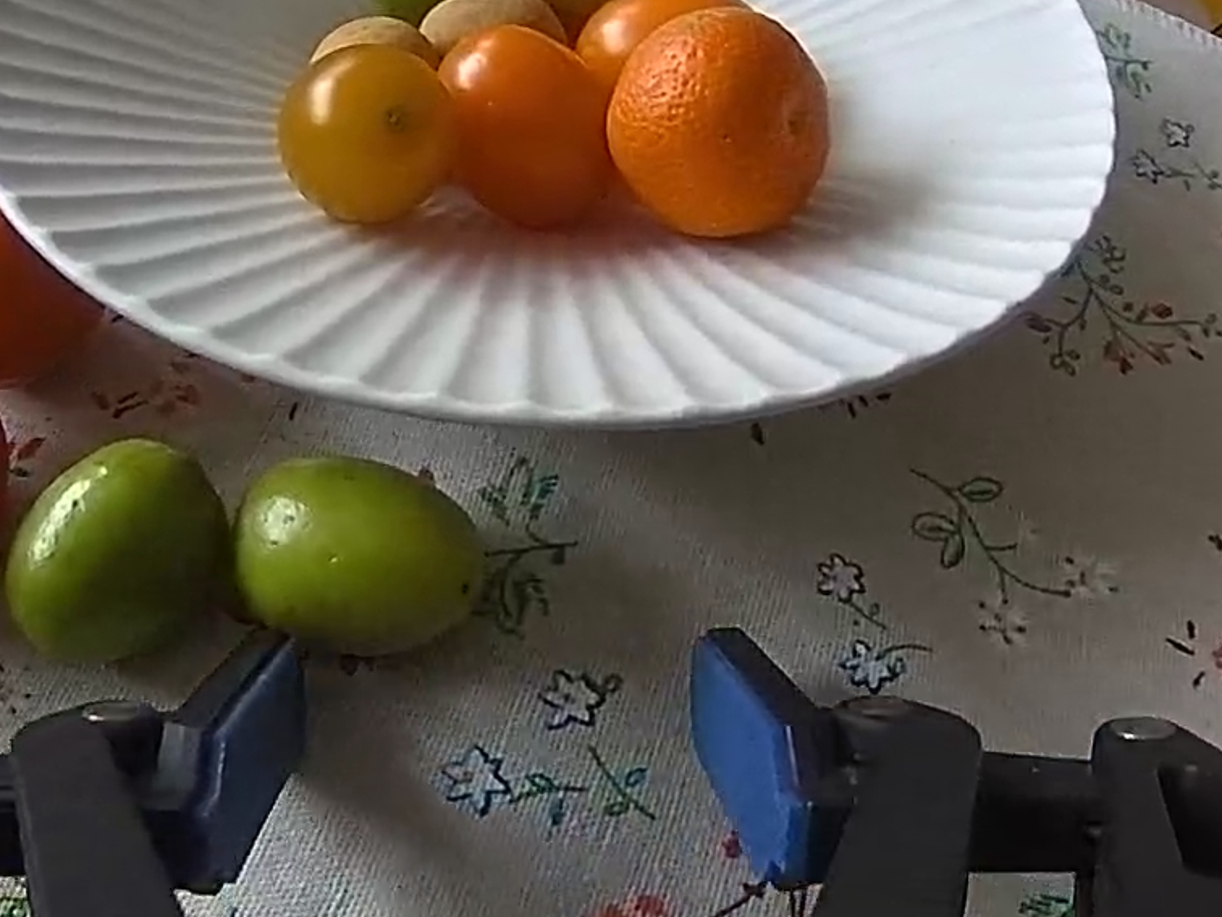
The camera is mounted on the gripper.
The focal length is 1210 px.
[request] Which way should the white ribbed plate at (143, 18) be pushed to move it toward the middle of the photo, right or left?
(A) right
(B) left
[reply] A
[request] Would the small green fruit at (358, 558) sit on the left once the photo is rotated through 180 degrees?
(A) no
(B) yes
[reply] A
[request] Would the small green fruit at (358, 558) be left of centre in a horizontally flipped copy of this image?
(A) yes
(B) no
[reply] B
